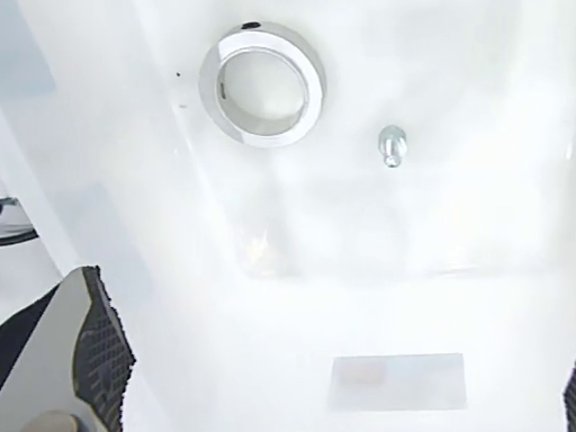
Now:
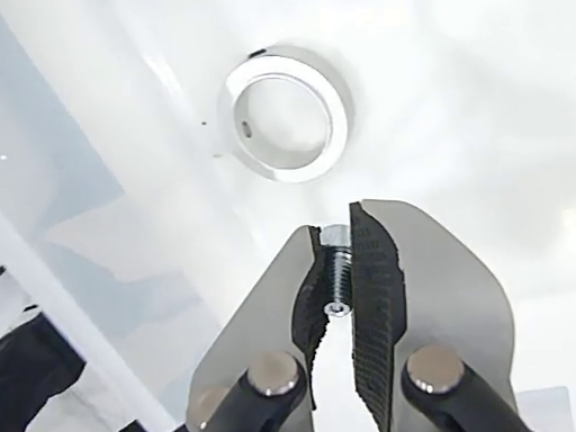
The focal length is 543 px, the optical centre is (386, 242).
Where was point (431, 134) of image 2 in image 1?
[389, 128]
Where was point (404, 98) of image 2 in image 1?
[373, 93]
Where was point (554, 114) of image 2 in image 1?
[494, 132]
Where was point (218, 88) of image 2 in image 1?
[208, 48]
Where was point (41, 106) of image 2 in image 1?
[2, 20]
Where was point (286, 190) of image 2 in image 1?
[243, 151]
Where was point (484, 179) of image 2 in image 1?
[425, 174]
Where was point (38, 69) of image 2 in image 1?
out of view
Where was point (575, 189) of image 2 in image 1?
[497, 196]
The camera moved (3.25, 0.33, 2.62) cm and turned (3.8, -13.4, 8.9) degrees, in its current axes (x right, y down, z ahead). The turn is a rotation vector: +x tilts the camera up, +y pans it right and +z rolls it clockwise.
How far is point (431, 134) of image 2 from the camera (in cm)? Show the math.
Same point in image 1: (389, 128)
Lens distortion: small
Corrected for the turn = (389, 128) rotated by (-3.8, 13.4, -8.9) degrees = (502, 154)
Disparity in x = 502 - 431 = 71 px
Pixels from centre = 502 - 386 = 116 px
Depth = (focal length · move right - pixels from centre · move ahead) / disparity = (543 · 3.25 - 116 · 2.62) / 71 = (1764.75 - 303.92) / 71 = 1460.83 / 71 = 20.6 cm
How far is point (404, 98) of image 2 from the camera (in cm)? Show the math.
Same point in image 1: (373, 93)
Lens distortion: small
Corrected for the turn = (373, 93) rotated by (-3.8, 13.4, -8.9) degrees = (480, 123)
Disparity in x = 480 - 404 = 76 px
Pixels from centre = 480 - 386 = 94 px
Depth = (focal length · move right - pixels from centre · move ahead) / disparity = (543 · 3.25 - 94 · 2.62) / 76 = (1764.75 - 246.28) / 76 = 1518.47 / 76 = 20.0 cm
